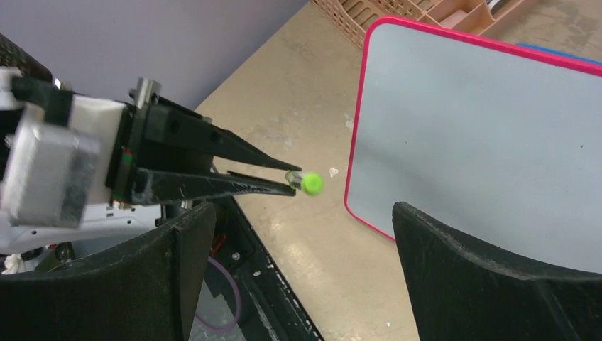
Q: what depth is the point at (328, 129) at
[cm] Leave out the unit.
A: 56.8
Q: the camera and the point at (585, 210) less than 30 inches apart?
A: Yep.
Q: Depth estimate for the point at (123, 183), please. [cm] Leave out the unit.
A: 17.8
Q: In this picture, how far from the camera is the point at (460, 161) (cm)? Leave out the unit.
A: 31.5
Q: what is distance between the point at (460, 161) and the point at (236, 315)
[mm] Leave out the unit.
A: 430
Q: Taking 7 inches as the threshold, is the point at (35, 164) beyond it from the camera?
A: Nope.
